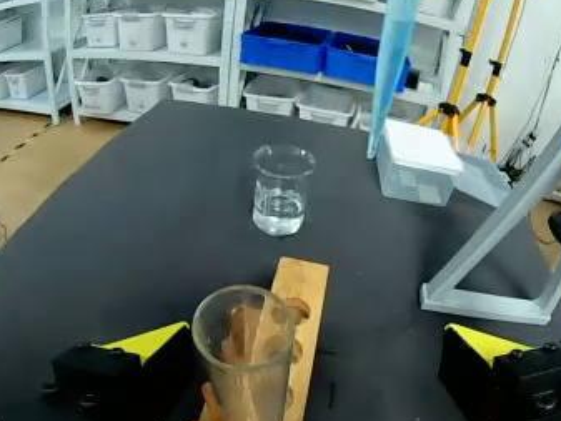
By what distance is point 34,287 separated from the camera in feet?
0.960

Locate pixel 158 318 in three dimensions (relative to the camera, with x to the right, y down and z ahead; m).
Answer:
(-0.111, 0.096, 0.292)

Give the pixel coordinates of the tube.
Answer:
(248, 375)

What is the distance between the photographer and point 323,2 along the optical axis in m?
1.919

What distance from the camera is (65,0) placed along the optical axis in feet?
5.294

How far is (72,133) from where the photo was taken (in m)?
2.074

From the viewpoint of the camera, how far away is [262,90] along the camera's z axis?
200.6 centimetres

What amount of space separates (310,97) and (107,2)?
1.729 meters

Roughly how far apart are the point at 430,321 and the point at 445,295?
3.1 cm

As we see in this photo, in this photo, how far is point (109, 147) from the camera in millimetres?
515

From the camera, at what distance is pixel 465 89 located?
6.368 feet

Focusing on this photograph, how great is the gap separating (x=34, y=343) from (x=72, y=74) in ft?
7.622

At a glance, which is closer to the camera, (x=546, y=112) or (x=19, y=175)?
(x=19, y=175)

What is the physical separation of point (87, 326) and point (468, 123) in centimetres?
231.8

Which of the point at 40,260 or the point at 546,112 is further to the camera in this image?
the point at 546,112

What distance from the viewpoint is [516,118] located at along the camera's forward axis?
200.5cm

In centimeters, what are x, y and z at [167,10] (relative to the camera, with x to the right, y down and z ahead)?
(-70.0, -116.5, 176.2)

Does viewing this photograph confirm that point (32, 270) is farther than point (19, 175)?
No
